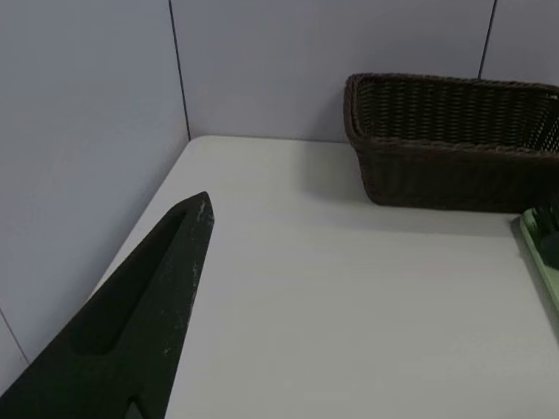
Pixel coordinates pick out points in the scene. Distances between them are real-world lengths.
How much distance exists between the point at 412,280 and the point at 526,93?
0.33 m

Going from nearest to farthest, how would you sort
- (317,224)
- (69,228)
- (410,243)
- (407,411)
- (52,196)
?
1. (407,411)
2. (52,196)
3. (69,228)
4. (410,243)
5. (317,224)

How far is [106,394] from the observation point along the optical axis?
0.234ft

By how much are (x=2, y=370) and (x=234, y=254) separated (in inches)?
8.22

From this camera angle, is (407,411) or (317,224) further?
(317,224)

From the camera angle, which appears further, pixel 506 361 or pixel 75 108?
pixel 75 108

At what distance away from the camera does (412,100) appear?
63.0 cm

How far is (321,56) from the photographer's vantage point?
2.083 ft

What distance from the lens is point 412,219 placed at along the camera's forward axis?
0.53 m

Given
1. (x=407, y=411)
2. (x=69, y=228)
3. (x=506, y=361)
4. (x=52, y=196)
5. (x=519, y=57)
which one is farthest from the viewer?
(x=519, y=57)

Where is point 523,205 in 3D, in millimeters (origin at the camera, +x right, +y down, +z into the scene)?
(285, -5, 522)

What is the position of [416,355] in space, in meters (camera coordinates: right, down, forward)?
(0.112, 0.120, 0.375)

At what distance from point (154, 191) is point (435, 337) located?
15.58 inches

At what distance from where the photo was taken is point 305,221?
1.759 feet

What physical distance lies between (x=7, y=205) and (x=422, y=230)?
1.249 feet

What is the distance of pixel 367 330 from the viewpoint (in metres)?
0.40

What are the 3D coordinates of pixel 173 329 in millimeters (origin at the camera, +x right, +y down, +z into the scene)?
(-20, 24, 97)

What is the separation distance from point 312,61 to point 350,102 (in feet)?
0.40

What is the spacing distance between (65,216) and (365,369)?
0.28 metres

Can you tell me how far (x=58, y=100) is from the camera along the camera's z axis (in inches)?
16.44

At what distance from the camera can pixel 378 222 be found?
0.53 meters

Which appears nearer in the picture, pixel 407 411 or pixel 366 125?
pixel 407 411

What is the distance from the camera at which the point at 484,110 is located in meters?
0.62
